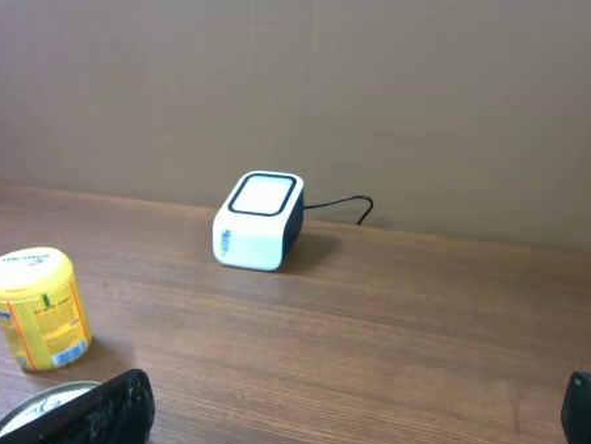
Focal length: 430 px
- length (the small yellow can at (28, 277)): 10.1 cm.
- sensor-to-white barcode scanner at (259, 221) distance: 50.6 cm.
